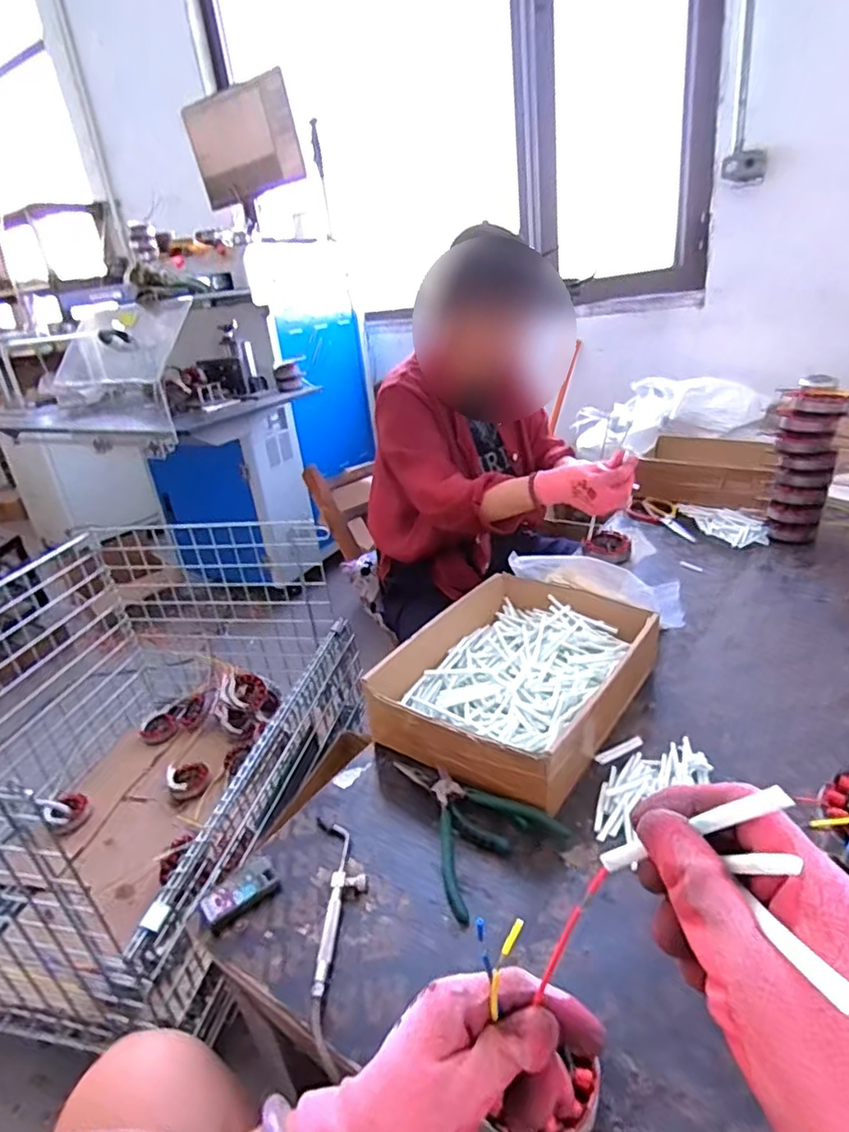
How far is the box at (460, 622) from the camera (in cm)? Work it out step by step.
Edge pixels: (381, 660), (606, 743)
True size parallel to the image plane ≈ 29.3 cm
Apparent size = √((606 − 381)² + (743 − 660)²) = 240 px
Focal length ≈ 600 px
Depth = focal length × true size ÷ apparent size = 600 × 29.3 ÷ 240 = 73.2 cm
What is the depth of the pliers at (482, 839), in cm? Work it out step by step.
Edge pixels: (392, 762), (569, 836)
True size parallel to the image plane ≈ 19.3 cm
Apparent size = √((569 − 392)² + (836 − 762)²) = 192 px
Depth = focal length × true size ÷ apparent size = 600 × 19.3 ÷ 192 = 60.3 cm
